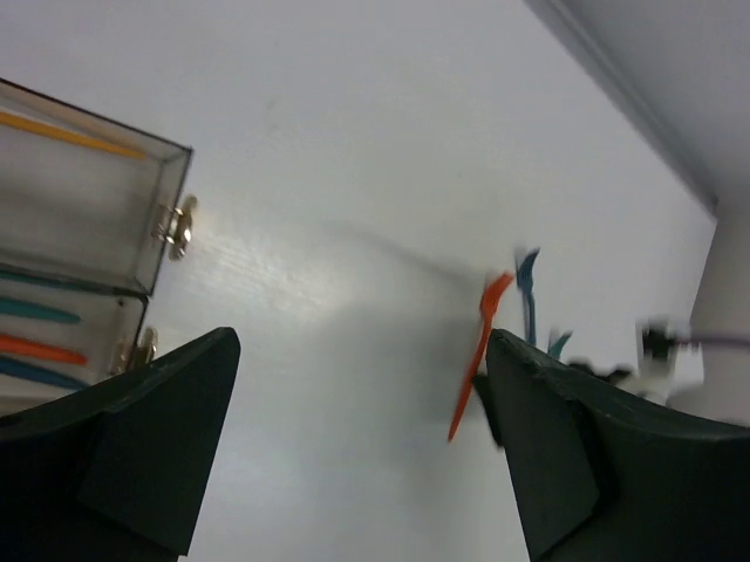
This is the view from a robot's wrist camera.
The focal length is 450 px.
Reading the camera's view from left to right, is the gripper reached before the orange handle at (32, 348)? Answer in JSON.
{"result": "no"}
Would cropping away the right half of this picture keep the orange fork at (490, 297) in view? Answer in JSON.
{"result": "no"}
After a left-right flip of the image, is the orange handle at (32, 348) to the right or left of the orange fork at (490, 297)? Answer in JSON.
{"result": "right"}
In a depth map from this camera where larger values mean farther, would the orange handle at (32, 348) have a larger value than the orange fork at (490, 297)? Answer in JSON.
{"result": "no"}
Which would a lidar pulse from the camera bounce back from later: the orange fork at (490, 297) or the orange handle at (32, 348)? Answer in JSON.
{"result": "the orange fork"}
